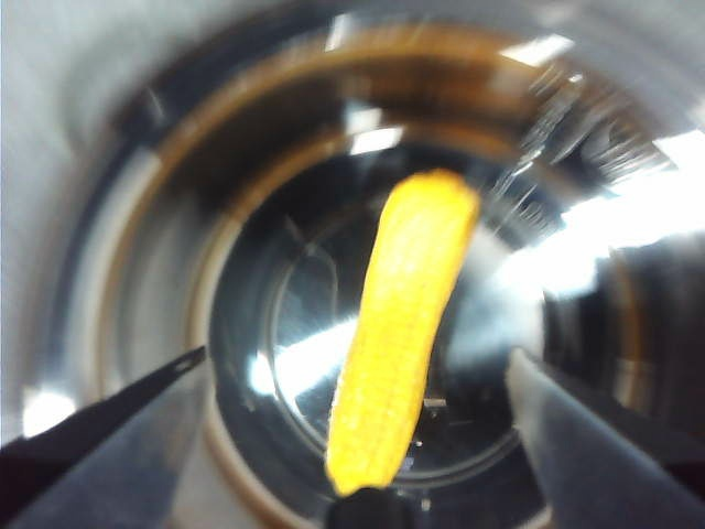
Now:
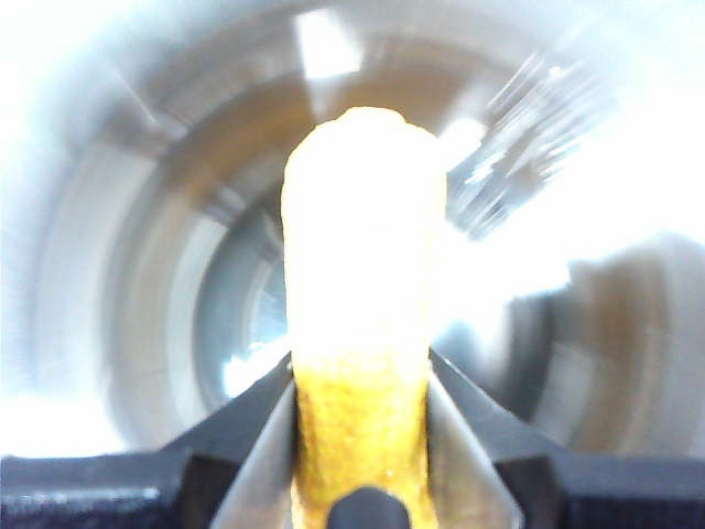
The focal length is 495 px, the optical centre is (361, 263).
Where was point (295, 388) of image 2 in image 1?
moved
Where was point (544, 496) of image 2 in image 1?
on the gripper
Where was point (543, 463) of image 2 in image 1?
on the gripper
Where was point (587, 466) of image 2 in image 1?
on the gripper
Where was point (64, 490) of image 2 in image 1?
on the gripper
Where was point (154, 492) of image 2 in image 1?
on the gripper
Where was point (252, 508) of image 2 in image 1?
on the gripper
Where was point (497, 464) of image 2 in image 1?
on the gripper
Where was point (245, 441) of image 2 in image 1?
on the gripper
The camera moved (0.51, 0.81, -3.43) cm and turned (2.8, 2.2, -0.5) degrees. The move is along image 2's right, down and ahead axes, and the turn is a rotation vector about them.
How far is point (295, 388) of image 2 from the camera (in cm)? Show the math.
Match in image 1: it moved, so can't triangulate
Depth by eye: about 11.4 cm
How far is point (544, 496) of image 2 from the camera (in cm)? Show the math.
Match in image 1: it moves with the camera, so can't triangulate
Depth by eye: about 7.0 cm
